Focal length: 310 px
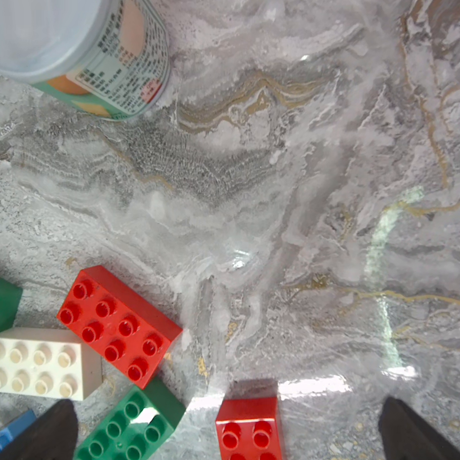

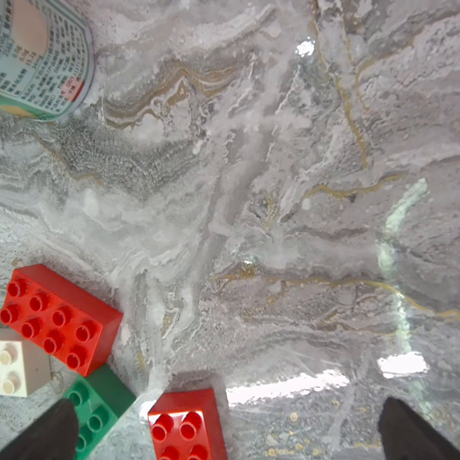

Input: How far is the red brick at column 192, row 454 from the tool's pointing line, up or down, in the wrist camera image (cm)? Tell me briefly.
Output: Estimate: 7.0 centimeters down.
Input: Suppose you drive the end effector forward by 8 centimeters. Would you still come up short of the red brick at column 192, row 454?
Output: No
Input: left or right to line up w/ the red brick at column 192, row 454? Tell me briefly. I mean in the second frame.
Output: I'm going with left.
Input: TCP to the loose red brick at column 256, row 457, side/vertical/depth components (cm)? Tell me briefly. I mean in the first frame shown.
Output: Roughly 1.5 centimeters to the right, 7.8 centimeters down and 3.5 centimeters forward.
